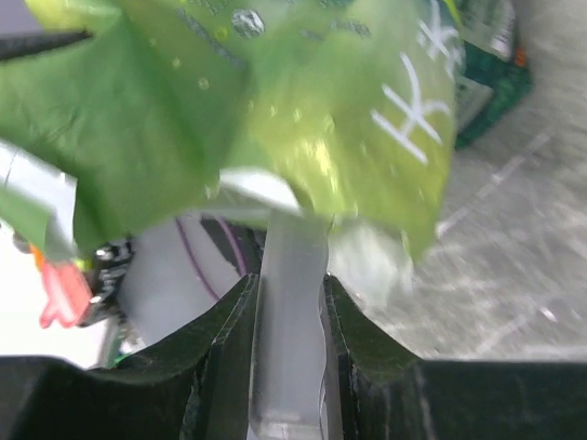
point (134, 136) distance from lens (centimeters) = 14.0
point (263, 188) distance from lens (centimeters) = 14.3
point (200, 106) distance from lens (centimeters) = 16.4
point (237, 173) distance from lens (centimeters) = 14.6
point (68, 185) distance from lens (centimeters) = 12.0
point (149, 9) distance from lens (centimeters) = 17.8
